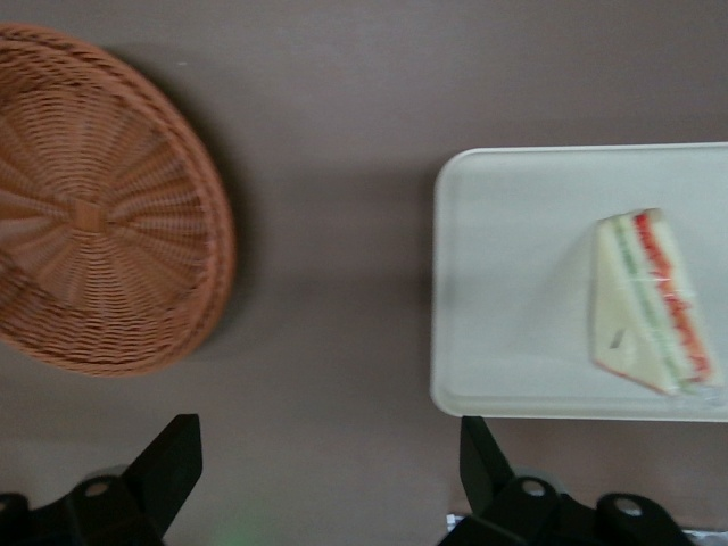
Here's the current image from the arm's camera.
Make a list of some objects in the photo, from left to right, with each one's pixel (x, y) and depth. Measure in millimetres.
brown wicker basket: [117, 239], 404 mm
white tray: [514, 226], 383 mm

